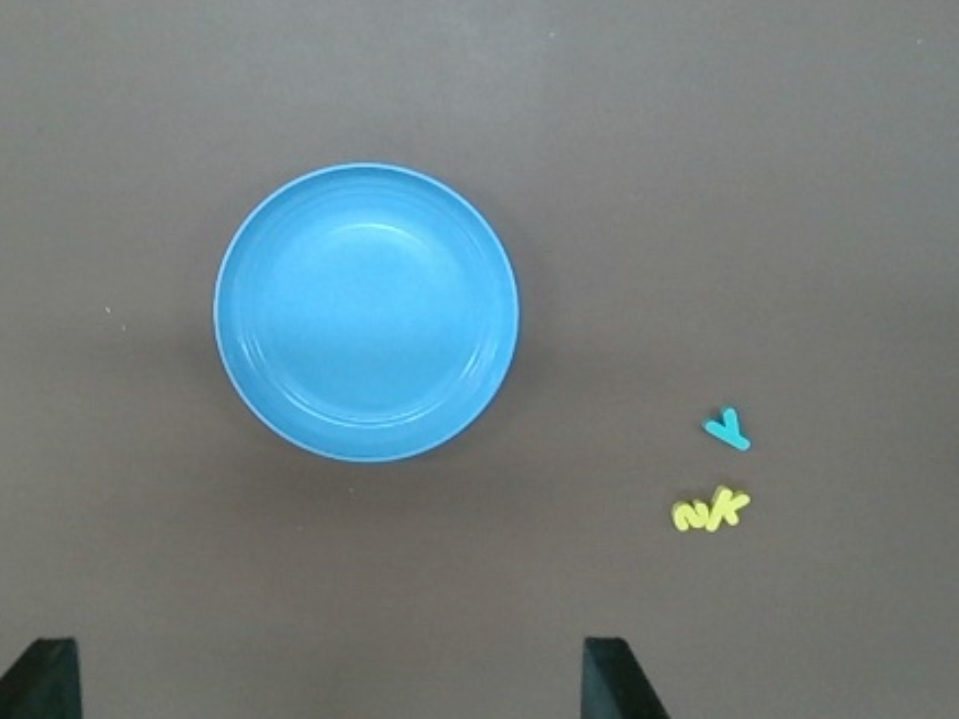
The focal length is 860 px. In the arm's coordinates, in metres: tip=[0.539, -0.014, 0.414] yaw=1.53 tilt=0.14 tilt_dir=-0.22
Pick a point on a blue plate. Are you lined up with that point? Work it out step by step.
Blue plate: pixel (368, 286)
Spot straight below the gripper: (387, 287)
Error right in the image ≈ -0.012 m
Error up in the image ≈ 0.000 m
Image right, in the arm's axes = (cos(yaw), sin(yaw)) = (cos(1.53), sin(1.53)) = (0.041, 0.999)
Image up, in the arm's axes = (-sin(yaw), cos(yaw)) = (-0.999, 0.041)
Move = error right × image right + error up × image up = -0.012 × (0.041, 0.999) + 0.000 × (-0.999, 0.041) = (0.000, -0.012) m
Target = tip + move = (0.539, -0.014) + (0.000, -0.012) = (0.539, -0.026) m
Distance to move = √(0.000² + (-0.012)²) = 0.012 m
Lined up (within 0.02 m)? 0.012 < 0.02, so yes
